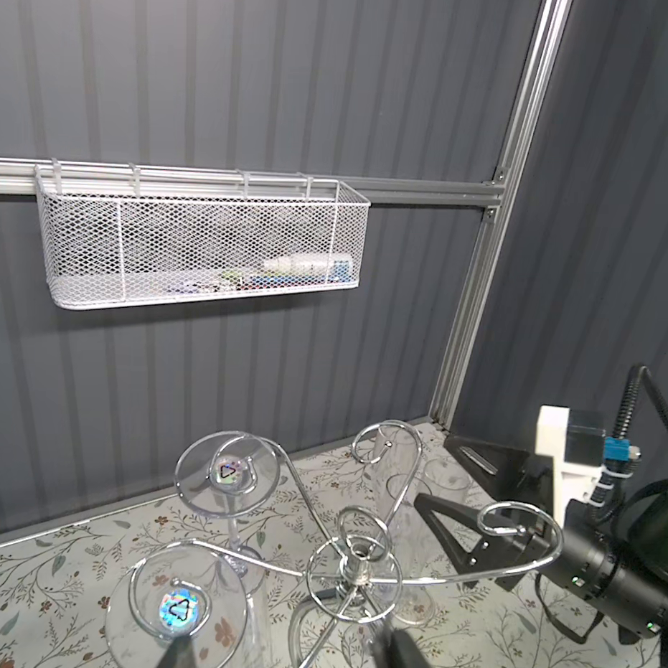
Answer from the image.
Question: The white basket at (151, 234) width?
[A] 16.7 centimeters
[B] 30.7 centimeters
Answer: A

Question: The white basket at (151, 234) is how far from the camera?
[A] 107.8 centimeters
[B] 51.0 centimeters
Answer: B

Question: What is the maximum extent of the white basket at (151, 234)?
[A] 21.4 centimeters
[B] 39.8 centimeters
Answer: B

